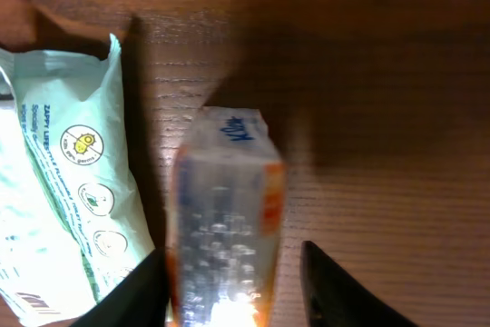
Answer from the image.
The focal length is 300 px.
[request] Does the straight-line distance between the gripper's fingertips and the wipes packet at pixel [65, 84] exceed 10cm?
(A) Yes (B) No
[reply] (B) No
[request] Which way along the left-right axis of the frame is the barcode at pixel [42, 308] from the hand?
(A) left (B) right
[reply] (A) left
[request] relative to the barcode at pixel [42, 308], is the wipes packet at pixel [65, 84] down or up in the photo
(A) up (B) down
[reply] (A) up
